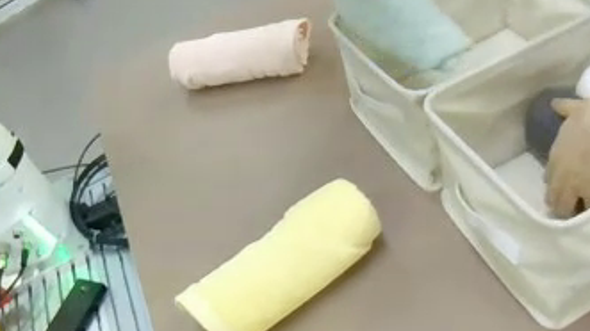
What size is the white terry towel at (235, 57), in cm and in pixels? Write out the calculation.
Actual span ≈ 22.4 cm
Edge pixels: (169, 70), (310, 44)
Apparent span = √((310 − 169)² + (70 − 44)²) = 143 px
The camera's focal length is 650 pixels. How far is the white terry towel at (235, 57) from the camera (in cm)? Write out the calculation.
Distance = focal length × actual span ÷ apparent span = 650 × 22.4 ÷ 143 = 101.8 cm
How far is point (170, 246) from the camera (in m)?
0.82
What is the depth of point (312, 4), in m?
1.07
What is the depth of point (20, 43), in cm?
381.6
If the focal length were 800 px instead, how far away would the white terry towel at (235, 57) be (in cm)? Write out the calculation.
Distance = focal length × actual span ÷ apparent span = 800 × 22.4 ÷ 143 = 125.3 cm
